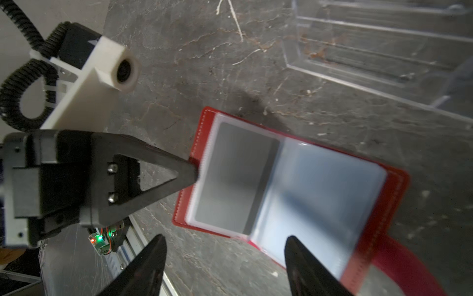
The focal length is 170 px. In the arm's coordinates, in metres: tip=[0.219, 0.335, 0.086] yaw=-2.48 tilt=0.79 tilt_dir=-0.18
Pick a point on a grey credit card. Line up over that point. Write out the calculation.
Grey credit card: pixel (235, 174)
Going straight down, the gripper lands at: (265, 214)
Error right in the picture ~ -0.018 m
Error up in the picture ~ 0.033 m
Picture right, in the arm's axes = (cos(yaw), sin(yaw)) = (cos(-2.48), sin(-2.48)) = (-0.789, -0.614)
Picture up, in the arm's axes = (-sin(yaw), cos(yaw)) = (0.614, -0.789)
Move = error right * picture right + error up * picture up = -0.018 * (-0.789, -0.614) + 0.033 * (0.614, -0.789) = (0.034, -0.015) m
New position = tip + move = (0.219, 0.335) + (0.034, -0.015) = (0.253, 0.320) m
Distance to move = sqrt(0.034**2 + (-0.015)**2) = 0.037 m
Lined up already (within 0.02 m)? 0.037 >= 0.02, so no
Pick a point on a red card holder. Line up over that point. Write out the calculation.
Red card holder: pixel (319, 195)
Going straight down, the gripper lands at: (265, 214)
Error right in the picture ~ 0.044 m
Error up in the picture ~ 0.019 m
Picture right, in the arm's axes = (cos(yaw), sin(yaw)) = (cos(-2.48), sin(-2.48)) = (-0.789, -0.614)
Picture up, in the arm's axes = (-sin(yaw), cos(yaw)) = (0.614, -0.789)
Move = error right * picture right + error up * picture up = 0.044 * (-0.789, -0.614) + 0.019 * (0.614, -0.789) = (-0.023, -0.042) m
New position = tip + move = (0.219, 0.335) + (-0.023, -0.042) = (0.196, 0.293) m
Distance to move = sqrt((-0.023)**2 + (-0.042)**2) = 0.048 m
Lined up already (within 0.02 m)? 0.048 >= 0.02, so no
